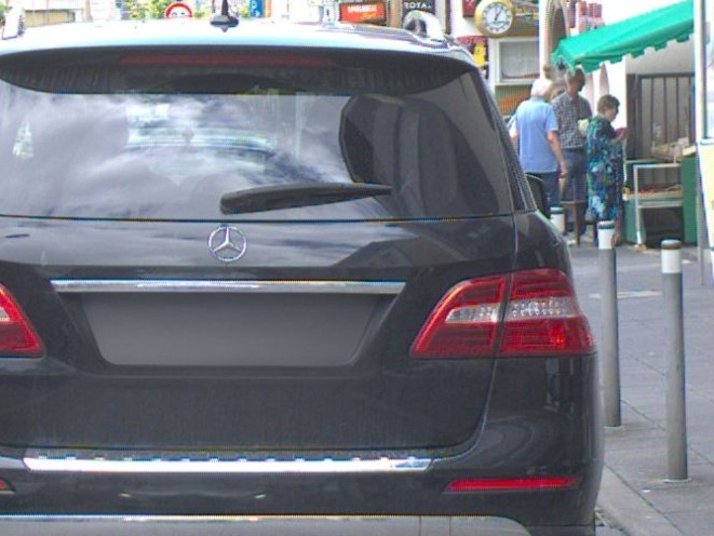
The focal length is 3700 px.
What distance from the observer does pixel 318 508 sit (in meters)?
8.59

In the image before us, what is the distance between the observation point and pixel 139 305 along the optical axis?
862 centimetres

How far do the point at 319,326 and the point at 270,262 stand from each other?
19cm

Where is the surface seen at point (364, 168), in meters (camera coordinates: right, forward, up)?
(0.02, 9.56, 0.26)

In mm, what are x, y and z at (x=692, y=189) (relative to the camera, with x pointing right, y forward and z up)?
(3576, 39461, 828)

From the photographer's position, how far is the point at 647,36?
123ft

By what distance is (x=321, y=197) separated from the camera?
28.4 ft

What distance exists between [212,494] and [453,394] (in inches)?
24.5

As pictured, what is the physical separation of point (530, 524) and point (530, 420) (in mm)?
241

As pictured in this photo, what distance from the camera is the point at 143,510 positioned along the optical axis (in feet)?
28.0

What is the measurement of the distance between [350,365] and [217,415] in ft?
1.15

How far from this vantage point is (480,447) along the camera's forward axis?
28.5 ft

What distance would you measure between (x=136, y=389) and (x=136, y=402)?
0.16 ft

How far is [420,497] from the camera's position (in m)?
8.63

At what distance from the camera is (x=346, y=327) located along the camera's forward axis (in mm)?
8748

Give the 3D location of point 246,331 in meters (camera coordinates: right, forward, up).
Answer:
(-0.26, 8.69, -0.15)

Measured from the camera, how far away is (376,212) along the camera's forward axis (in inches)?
343
